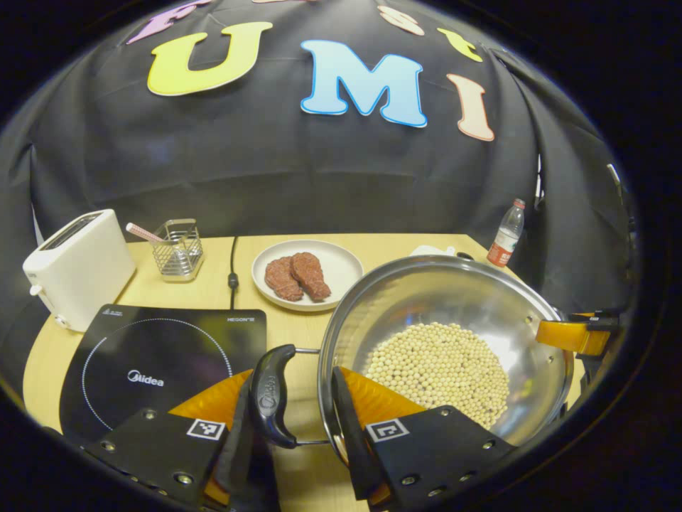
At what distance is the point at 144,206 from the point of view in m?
0.437

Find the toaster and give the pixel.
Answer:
(79,266)

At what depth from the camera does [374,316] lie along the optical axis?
0.219 meters

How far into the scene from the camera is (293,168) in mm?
531

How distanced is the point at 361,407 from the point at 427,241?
0.674m

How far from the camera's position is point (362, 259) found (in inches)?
21.46

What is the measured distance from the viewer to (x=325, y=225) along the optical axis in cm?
64.7

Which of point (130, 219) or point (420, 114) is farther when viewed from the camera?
point (420, 114)

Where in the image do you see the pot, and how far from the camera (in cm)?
(448, 305), 25.9 cm

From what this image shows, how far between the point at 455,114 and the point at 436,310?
72.2 centimetres

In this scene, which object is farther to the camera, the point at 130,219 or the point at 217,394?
the point at 130,219

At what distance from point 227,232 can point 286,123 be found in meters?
0.374

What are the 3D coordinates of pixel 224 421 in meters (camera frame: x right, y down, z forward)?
(-0.045, 0.082, 0.063)

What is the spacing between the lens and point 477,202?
29.46 inches

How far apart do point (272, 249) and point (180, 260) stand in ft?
0.667

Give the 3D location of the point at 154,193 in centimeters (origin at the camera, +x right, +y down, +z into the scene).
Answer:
(-48.4, -19.9, 43.1)

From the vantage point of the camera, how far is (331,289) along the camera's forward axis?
1.406 feet

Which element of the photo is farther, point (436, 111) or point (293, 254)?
point (436, 111)

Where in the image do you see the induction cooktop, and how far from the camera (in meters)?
[157, 363], 0.168 meters

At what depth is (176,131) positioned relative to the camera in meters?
0.368
